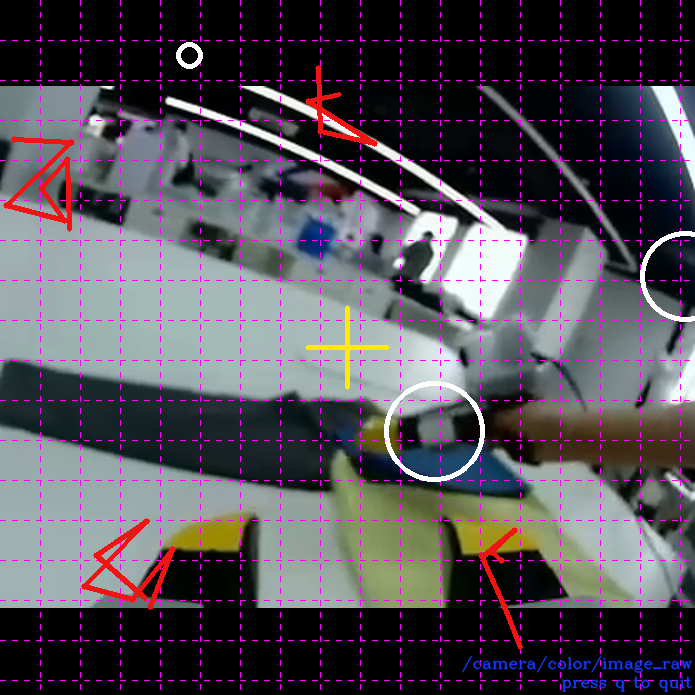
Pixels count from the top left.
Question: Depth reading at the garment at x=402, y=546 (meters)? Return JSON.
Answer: {"value_m": 0.271}

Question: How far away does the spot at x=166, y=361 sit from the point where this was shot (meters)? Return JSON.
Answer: {"value_m": 0.382}

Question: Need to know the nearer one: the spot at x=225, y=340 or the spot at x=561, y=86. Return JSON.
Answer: {"value": "spot at x=225, y=340"}

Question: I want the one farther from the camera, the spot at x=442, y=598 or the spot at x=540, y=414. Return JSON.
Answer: {"value": "spot at x=540, y=414"}

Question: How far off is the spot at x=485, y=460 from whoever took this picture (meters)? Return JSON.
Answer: {"value_m": 0.505}

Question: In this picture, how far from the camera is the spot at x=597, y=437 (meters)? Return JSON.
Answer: {"value_m": 0.278}

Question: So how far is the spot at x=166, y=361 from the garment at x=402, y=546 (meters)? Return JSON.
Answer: {"value_m": 0.316}

